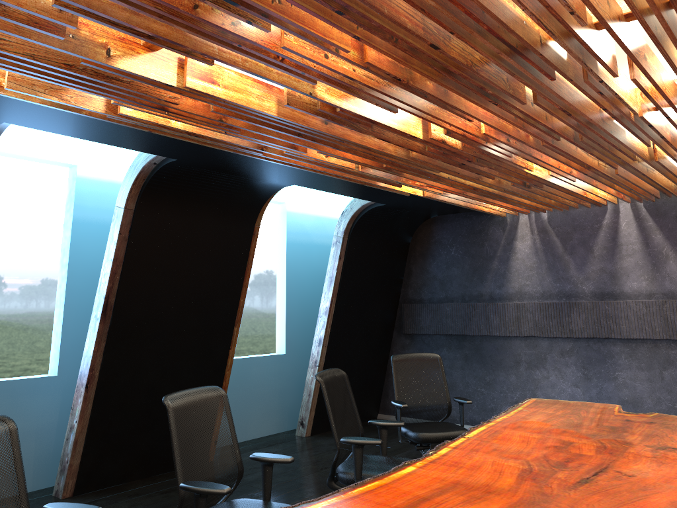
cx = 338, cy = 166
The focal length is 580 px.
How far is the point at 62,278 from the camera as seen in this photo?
6.26m

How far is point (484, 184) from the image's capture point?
6.00 metres

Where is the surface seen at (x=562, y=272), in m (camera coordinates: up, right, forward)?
(-1.39, 2.96, 7.65)

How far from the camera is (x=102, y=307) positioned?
5494 mm

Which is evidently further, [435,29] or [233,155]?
[233,155]

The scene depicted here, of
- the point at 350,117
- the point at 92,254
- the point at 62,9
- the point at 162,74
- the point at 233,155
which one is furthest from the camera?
the point at 92,254

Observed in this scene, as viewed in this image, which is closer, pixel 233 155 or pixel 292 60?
pixel 292 60

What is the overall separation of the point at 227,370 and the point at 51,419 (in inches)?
72.0

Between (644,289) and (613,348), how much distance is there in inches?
32.4

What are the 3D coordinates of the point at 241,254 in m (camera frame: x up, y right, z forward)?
(-1.00, -1.11, 6.67)

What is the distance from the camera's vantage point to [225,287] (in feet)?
21.4

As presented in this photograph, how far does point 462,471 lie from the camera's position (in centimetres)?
317

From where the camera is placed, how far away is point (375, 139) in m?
4.58

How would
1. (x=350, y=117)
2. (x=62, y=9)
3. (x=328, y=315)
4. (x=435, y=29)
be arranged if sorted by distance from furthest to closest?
(x=328, y=315) → (x=350, y=117) → (x=435, y=29) → (x=62, y=9)

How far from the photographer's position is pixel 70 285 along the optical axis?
20.4ft

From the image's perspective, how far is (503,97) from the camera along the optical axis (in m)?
3.50

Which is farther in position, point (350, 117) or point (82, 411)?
point (82, 411)

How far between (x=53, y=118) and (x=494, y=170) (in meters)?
3.81

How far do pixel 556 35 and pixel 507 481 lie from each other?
2.25 meters

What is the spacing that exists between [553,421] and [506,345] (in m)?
3.55

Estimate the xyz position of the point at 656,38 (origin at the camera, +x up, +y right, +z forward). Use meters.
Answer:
(0.61, 1.50, 2.74)

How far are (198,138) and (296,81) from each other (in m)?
1.22

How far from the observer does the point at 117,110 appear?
12.2ft
